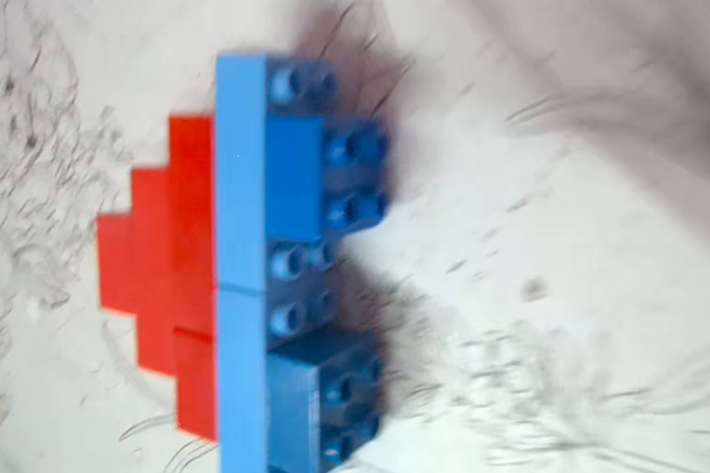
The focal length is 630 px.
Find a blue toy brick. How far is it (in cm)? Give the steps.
Position in the image: (325, 370)
Edge pixels: (267, 407), (376, 404)
Apparent size = √((376 - 267)² + (407 - 404)²) = 109 px
Real size ≈ 3.3 cm
Depth = focal length · real size / apparent size = 630 · 3.3 / 109 = 19.1 cm
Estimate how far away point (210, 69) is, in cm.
22.6
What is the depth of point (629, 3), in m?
0.154
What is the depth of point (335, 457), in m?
0.179
